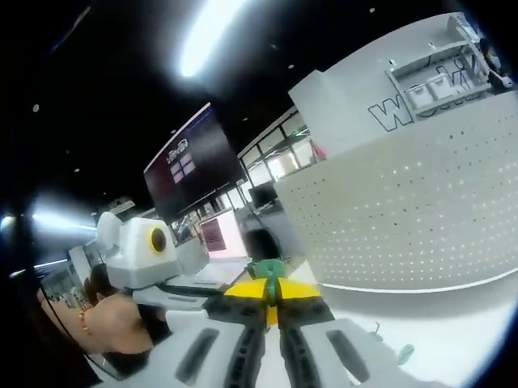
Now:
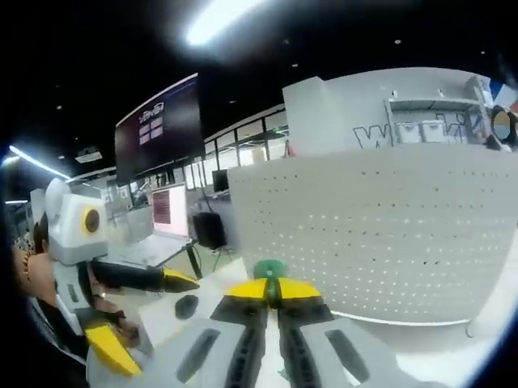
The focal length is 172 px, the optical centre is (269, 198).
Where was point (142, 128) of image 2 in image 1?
[172, 167]
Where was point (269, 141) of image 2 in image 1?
[294, 146]
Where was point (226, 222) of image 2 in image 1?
[275, 234]
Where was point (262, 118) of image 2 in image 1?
[279, 126]
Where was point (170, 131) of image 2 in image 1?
[202, 163]
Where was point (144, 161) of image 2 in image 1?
[183, 198]
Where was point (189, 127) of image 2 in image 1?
[220, 155]
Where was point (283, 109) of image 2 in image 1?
[296, 111]
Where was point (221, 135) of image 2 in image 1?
[245, 153]
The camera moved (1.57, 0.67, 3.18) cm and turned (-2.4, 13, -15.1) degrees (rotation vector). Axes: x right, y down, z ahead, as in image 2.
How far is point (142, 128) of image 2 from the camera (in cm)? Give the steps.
Match in image 1: (172, 167)
Lens distortion: too large to triangulate
Depth by eye: about 55.8 cm
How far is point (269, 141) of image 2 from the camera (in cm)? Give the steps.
Match in image 1: (294, 146)
Lens distortion: small
With the camera's turn undone = (294, 146) rotated by (2.4, -13, 15.1) degrees = (269, 142)
Disparity in y = 142 - 141 = 1 px, too small to triangulate
Depth by eye: about 413.0 cm
